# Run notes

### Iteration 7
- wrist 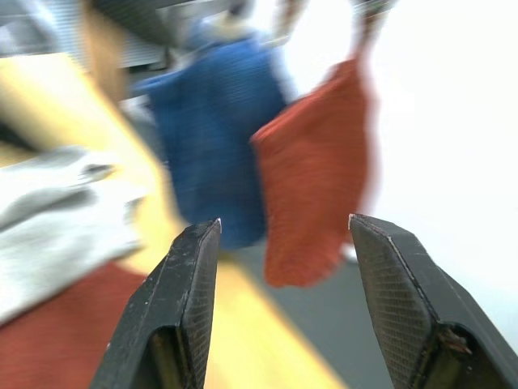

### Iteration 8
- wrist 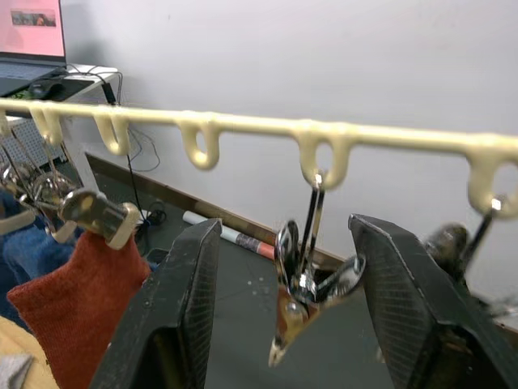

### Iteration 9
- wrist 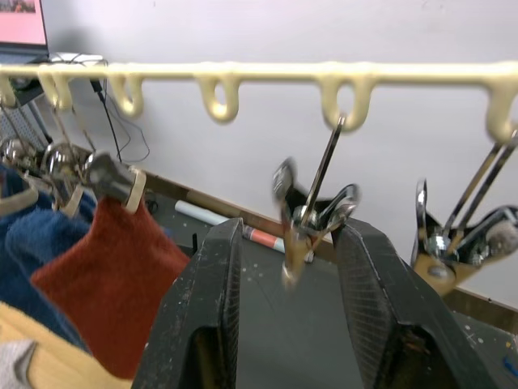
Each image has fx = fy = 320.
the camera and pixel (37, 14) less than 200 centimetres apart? Yes.
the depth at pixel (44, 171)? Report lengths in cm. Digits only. 14.1
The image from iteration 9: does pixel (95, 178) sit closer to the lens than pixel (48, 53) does Yes.
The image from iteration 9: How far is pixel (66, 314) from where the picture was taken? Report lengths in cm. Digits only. 17.1
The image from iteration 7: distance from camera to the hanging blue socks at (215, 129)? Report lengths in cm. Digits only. 19.7
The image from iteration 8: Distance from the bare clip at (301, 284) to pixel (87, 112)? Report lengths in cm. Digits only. 9.6
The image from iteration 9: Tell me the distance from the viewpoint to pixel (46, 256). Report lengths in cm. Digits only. 16.8
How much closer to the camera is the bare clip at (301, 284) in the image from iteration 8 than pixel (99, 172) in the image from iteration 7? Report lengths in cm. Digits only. 21.5
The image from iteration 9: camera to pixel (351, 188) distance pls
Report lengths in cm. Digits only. 10.5
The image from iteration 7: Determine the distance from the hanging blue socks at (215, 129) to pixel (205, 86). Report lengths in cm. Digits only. 2.7
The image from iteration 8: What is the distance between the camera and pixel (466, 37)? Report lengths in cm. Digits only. 61.4
